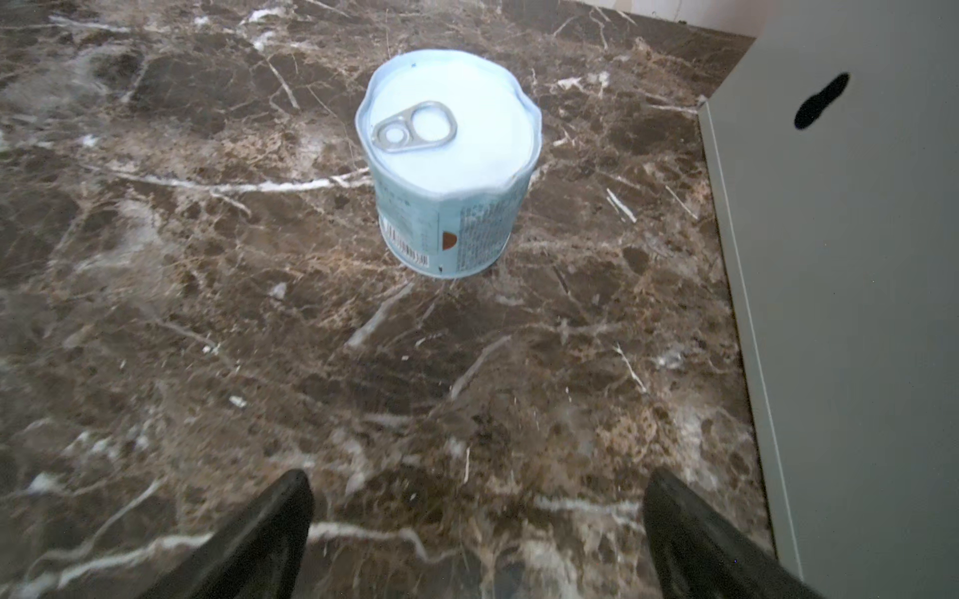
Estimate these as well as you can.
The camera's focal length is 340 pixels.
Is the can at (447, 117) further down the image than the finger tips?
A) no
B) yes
A) no
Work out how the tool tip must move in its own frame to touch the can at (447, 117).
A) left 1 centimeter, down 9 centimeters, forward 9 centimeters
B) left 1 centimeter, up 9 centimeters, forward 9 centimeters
B) left 1 centimeter, up 9 centimeters, forward 9 centimeters
